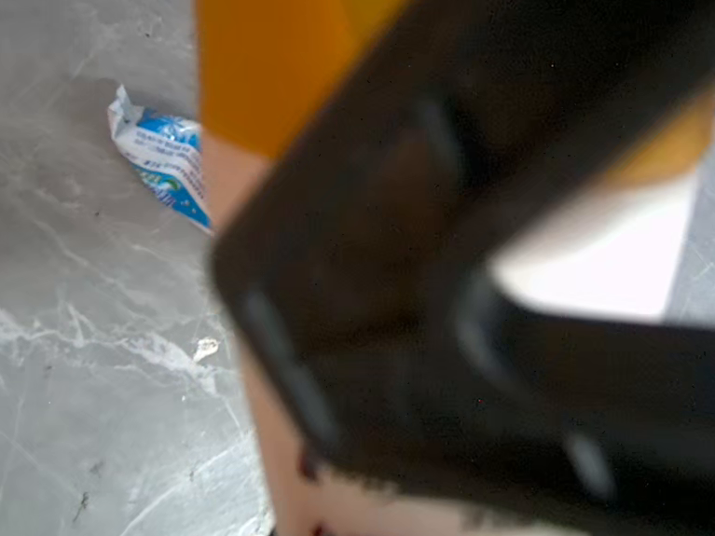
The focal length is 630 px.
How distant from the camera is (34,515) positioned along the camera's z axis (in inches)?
8.17

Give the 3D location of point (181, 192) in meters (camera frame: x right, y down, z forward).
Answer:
(-0.052, -0.023, 0.199)

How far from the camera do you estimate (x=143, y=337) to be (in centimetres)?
20.8

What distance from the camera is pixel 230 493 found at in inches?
8.63

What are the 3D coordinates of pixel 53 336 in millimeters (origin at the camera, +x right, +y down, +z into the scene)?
(-88, 17, 203)

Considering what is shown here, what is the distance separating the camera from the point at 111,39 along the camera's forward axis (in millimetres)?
197

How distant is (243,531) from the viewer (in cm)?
22.1

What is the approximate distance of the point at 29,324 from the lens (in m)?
0.201

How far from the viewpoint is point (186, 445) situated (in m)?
0.214

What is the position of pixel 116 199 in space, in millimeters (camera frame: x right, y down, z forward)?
(-72, -21, 202)

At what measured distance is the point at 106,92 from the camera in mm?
199

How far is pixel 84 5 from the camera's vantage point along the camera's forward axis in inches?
7.66
